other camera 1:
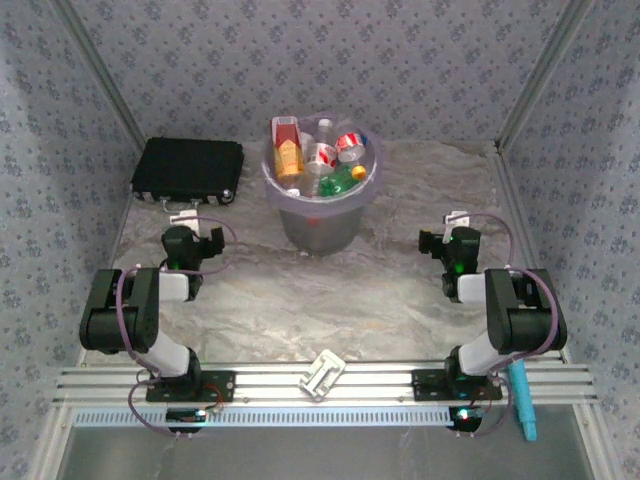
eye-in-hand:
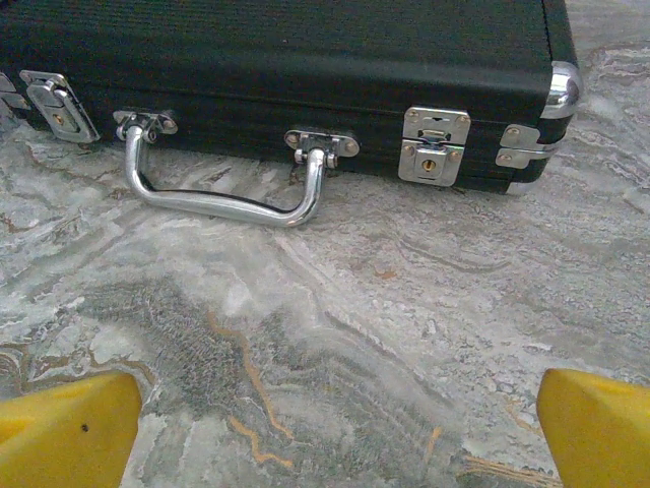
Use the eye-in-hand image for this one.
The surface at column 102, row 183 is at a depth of 22.1 cm.
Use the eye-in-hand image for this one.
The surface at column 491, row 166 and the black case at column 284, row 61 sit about 10.1 cm from each other.
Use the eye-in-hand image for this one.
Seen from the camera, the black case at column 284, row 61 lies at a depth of 16.8 cm.
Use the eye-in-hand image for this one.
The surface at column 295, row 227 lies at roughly 19.5 cm from the camera.
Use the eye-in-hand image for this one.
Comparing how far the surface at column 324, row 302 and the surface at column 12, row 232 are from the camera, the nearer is the surface at column 324, row 302.
